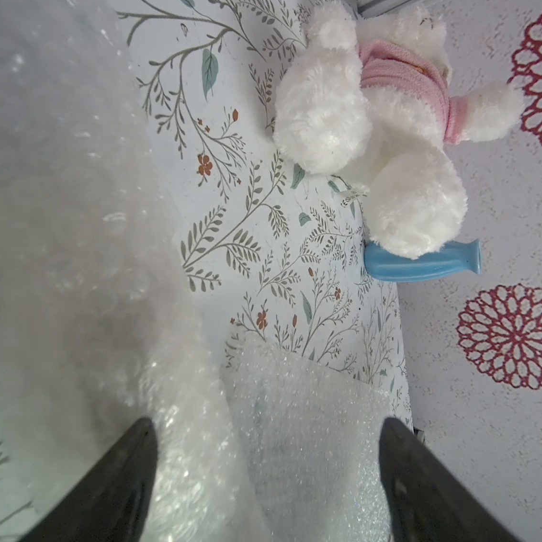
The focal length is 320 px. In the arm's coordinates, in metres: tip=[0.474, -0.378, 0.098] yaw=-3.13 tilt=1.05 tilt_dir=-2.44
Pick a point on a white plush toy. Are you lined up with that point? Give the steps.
White plush toy: pixel (395, 70)
Where the gripper would land if lowered straight down: (118, 384)
Offset right in the picture ≈ 0.227 m
Offset up in the picture ≈ 0.240 m
Picture right, in the arm's axes = (cos(yaw), sin(yaw)) = (cos(-3.13), sin(-3.13)) = (-1.000, -0.012)
Picture up, in the arm's axes = (-sin(yaw), cos(yaw)) = (0.012, -1.000)
Move = offset right × picture right + offset up × picture up = 0.227 × (-1.000, -0.012) + 0.240 × (0.012, -1.000) = (-0.224, -0.243) m
Target = tip + move = (0.474, -0.378) + (-0.224, -0.243) = (0.250, -0.621) m
Distance to move = √((-0.224)² + (-0.243)²) = 0.330 m
Lined up (within 0.02 m)? 0.330 ≥ 0.02, so no
